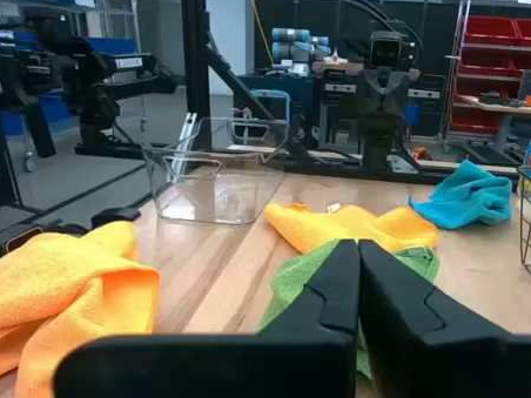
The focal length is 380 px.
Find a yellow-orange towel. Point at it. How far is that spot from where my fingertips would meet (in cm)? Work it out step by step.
Where the fingertips would meet: pixel (359, 253), depth ≈ 10.9 cm
Yellow-orange towel: pixel (374, 228), depth ≈ 44.8 cm
Ahead = object depth - fingertip depth = 44.8 - 10.9 = 33.9 cm
Right of the fingertips ≈ 5.1 cm
Down from the fingertips ≈ 2.8 cm
Total distance = sqrt(ahead^2 + right^2 + down^2) = sqrt(33.9^2 + 5.1^2 + 2.8^2) = 34.4 cm
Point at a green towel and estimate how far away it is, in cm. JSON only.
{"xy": [295, 272], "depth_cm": 31.3}
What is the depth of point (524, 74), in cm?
338.4
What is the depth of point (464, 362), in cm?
4.5
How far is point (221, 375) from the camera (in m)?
0.035
